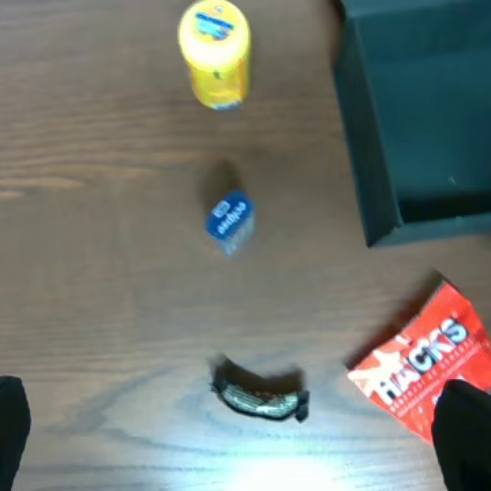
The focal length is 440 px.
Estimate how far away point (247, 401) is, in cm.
35.0
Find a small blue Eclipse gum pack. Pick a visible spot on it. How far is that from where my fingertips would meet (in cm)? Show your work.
Where the fingertips would meet: pixel (222, 402), depth ~ 9.5 cm
Small blue Eclipse gum pack: pixel (228, 225), depth ~ 33.2 cm
Forward = object depth - fingertip depth = 33.2 - 9.5 = 23.7 cm
Right of the fingertips ~ 0.2 cm
Down from the fingertips ~ -4.9 cm
Distance = sqrt(forward**2 + right**2 + down**2) = sqrt(23.7**2 + 0.2**2 + (-4.9)**2) = 24.2 cm
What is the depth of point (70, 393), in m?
0.390
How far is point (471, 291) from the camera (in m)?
0.387
